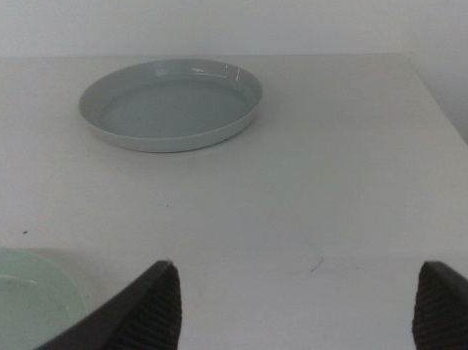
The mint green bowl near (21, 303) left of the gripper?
Yes

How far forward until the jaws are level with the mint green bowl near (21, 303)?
The mint green bowl near (21, 303) is 13.3 centimeters ahead.

